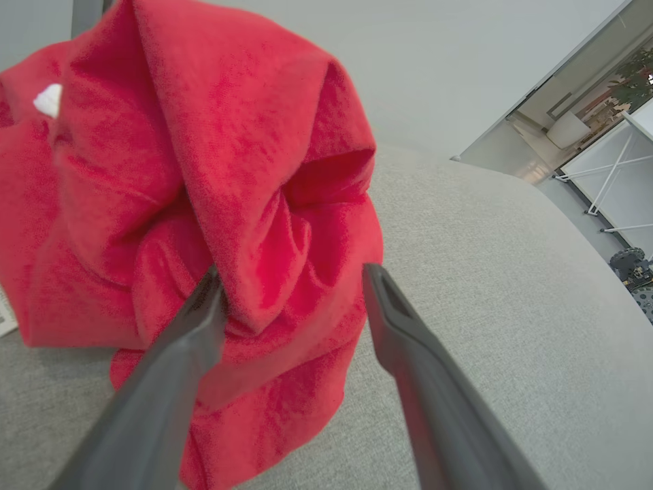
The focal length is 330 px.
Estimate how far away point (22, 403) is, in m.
0.127
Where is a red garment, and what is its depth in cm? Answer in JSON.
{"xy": [195, 165], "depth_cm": 8.2}
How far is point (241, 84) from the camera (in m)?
0.089
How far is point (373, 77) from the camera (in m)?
0.666
